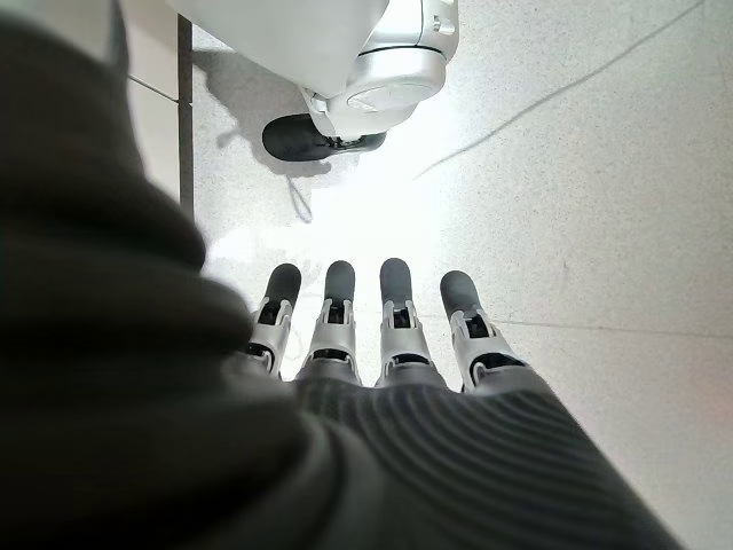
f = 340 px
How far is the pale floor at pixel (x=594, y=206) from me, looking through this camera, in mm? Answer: 500 mm or so.
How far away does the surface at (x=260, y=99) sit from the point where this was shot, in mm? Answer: Around 505 mm.
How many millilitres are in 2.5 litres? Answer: There are 2,500 millilitres in 2.5 litres.
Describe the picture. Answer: A robotic hand with four dark-tipped fingers reaches over a pale speckled floor, with a white mechanical part with a black tip above it and a blurry dark ribbed shape on the left.
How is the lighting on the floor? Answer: A bright, overexposed glare washes out the middle of the floor.
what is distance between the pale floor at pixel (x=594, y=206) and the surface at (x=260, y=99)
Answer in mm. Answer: Just about 518 mm.
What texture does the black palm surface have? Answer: It is covered in fine curved ridges.
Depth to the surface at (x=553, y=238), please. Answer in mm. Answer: Its depth is about 511 mm.
